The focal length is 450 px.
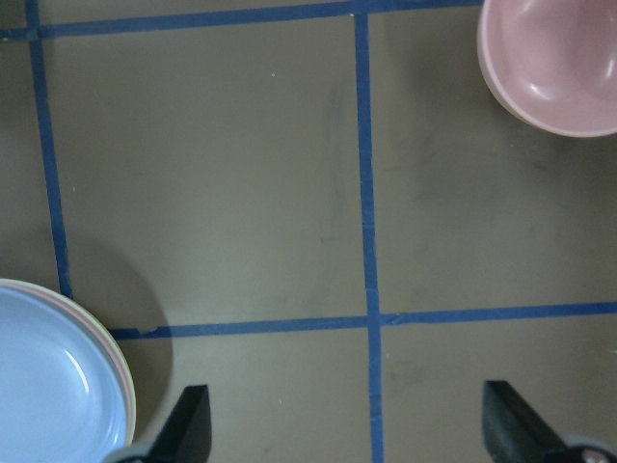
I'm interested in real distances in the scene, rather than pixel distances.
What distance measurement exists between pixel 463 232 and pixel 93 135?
29.6 centimetres

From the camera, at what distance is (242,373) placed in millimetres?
368

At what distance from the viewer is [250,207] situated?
0.350 meters

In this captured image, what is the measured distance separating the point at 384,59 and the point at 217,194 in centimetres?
16.2

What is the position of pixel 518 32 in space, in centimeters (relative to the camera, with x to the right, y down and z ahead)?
(14.9, -14.3, 32.1)

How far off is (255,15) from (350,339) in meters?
0.258

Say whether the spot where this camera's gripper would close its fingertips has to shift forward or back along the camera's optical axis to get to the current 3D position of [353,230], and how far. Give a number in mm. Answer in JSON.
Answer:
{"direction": "forward", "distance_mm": 191}

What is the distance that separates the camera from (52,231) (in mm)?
357

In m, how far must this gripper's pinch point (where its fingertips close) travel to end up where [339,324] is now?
0.202

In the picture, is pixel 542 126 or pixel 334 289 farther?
pixel 334 289

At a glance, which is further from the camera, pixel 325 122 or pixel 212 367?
pixel 212 367

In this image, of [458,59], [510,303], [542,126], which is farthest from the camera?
[510,303]

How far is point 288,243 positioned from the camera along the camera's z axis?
0.353 m

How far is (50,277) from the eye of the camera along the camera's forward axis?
0.361 metres

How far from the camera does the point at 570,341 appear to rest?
35.6 cm

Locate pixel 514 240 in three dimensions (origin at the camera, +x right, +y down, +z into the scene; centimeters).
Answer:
(15.8, 0.7, 34.8)

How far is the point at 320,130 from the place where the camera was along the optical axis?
13.44 inches

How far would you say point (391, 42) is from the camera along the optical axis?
331 mm

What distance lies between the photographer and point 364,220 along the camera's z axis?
1.146 feet

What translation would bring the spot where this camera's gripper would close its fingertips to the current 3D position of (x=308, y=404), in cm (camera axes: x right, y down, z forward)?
(-1.3, 8.5, 21.0)

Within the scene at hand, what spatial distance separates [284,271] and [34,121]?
227 mm

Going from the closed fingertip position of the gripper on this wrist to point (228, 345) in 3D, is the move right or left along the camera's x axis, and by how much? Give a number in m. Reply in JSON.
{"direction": "left", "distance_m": 0.079}

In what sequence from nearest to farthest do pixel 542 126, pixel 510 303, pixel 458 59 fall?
1. pixel 542 126
2. pixel 458 59
3. pixel 510 303

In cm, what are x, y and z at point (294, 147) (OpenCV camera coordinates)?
(-1.2, -6.5, 34.3)

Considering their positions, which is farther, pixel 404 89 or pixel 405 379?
pixel 405 379

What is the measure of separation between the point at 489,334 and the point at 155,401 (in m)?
0.278

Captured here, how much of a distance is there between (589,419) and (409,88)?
0.995ft
